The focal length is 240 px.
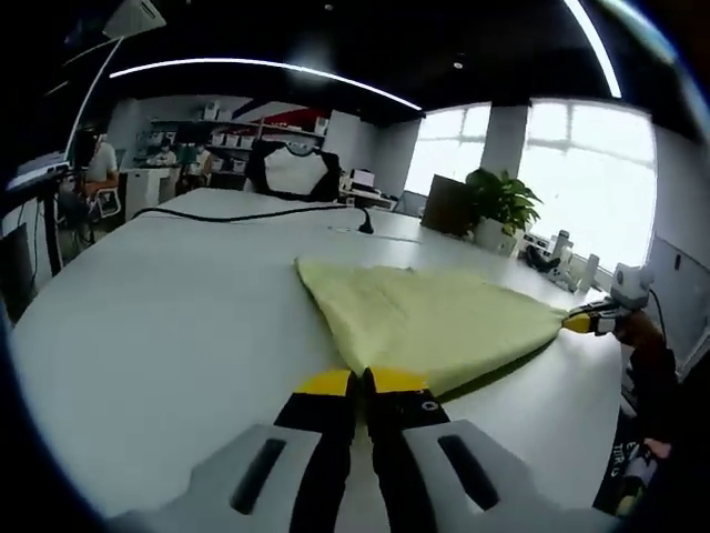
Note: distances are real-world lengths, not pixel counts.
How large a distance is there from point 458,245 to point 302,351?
710 mm

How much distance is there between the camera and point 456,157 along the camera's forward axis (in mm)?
3209

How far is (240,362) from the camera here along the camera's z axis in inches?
4.65

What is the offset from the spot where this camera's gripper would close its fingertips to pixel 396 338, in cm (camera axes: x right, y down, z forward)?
(2.7, 0.4, 3.9)

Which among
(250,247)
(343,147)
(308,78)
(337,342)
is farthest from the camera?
(343,147)

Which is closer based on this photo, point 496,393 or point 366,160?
point 496,393

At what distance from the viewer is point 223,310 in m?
0.159

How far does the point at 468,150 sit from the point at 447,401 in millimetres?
3713

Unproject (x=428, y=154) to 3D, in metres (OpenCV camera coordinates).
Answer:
(1.194, -1.964, 3.785)

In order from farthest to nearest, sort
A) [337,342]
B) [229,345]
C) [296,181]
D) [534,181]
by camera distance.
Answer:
[534,181] > [296,181] > [337,342] > [229,345]

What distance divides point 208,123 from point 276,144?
446.5cm

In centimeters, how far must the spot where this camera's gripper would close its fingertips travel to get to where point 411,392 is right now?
4.7

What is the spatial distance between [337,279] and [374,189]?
3506mm

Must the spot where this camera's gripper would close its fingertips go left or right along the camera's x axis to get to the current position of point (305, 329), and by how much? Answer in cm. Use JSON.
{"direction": "left", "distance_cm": 4.1}

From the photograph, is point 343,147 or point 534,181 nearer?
point 534,181

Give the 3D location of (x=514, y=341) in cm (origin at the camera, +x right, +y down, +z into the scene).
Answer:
(14.6, 7.6, 18.2)

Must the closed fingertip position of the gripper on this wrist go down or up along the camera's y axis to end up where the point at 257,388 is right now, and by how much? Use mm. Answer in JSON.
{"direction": "down", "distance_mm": 18}

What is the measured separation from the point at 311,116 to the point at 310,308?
5613 millimetres

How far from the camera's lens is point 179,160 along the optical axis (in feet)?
8.317

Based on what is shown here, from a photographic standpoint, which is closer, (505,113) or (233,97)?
(505,113)

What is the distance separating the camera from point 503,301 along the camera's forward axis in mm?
284

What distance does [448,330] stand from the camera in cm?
18.5

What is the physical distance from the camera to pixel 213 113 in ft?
11.119

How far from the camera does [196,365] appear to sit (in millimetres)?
102

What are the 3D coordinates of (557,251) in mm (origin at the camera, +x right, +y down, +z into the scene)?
(932, -57, 826)

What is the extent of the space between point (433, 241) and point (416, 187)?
3717 millimetres

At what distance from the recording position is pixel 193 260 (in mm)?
217
